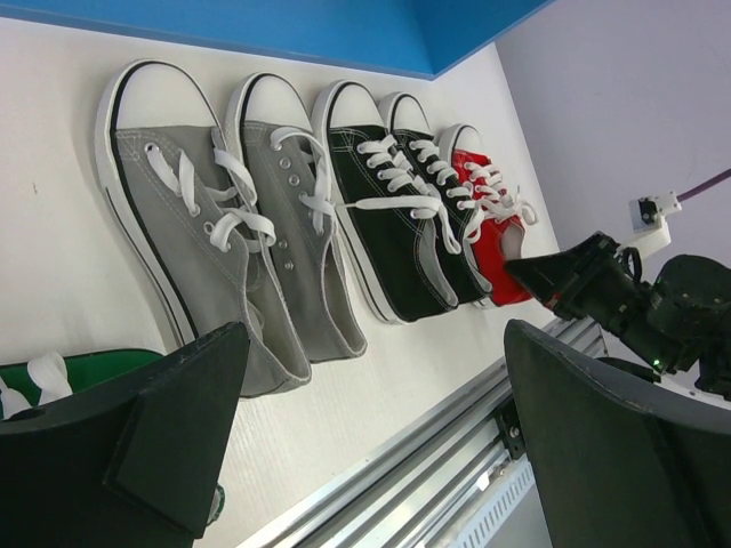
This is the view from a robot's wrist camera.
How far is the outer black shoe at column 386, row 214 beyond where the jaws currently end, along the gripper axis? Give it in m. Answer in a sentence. In the gripper's forward direction, the gap from the tips to the outer black shoe at column 386, row 214 measures 0.237m.
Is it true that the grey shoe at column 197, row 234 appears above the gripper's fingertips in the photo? Yes.
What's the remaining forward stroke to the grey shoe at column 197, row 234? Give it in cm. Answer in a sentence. In the pointing direction, the distance still to close between the jaws and the grey shoe at column 197, row 234 is 12.6cm.
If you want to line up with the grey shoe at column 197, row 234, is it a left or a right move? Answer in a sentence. The grey shoe at column 197, row 234 lies to the gripper's left.
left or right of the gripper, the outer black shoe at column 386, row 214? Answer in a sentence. Measured against the claw, the outer black shoe at column 386, row 214 lies right.
